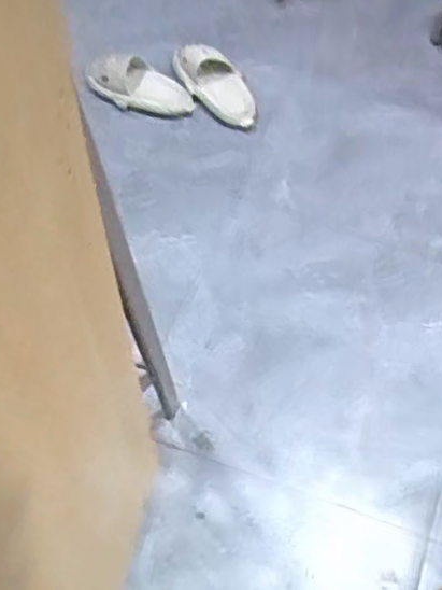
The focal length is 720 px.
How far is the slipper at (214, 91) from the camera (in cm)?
178.4
